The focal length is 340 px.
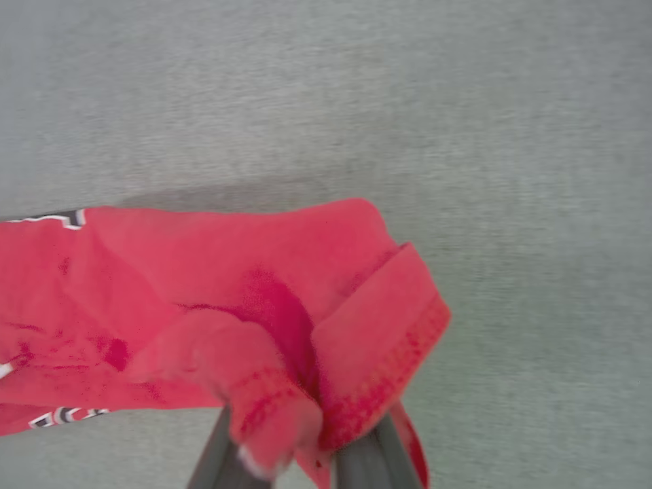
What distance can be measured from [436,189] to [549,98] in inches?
2.59

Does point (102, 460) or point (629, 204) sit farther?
point (102, 460)

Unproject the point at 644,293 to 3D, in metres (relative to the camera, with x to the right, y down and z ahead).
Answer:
(0.129, 0.020, 0.142)

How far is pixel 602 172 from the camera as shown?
152mm

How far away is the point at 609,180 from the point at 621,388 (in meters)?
0.086

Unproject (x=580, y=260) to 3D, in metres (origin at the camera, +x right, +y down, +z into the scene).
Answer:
(0.107, 0.007, 0.149)

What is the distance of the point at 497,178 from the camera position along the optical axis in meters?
0.160

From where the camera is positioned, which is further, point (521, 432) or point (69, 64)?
point (69, 64)

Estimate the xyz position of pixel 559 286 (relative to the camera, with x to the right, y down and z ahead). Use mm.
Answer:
(99, 18, 149)

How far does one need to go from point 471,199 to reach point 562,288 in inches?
2.08

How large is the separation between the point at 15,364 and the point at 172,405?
105mm

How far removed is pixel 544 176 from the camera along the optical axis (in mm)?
156

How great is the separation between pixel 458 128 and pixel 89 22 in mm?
279

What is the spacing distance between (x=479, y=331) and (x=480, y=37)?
144mm

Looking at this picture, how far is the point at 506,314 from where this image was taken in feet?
0.499

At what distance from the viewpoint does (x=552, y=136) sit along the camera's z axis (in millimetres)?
158

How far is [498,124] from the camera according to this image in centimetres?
16.3

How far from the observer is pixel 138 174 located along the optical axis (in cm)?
19.7

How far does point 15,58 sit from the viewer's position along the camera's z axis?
0.827 feet

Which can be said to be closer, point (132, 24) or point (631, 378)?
point (631, 378)

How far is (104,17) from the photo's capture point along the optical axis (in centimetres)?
23.3
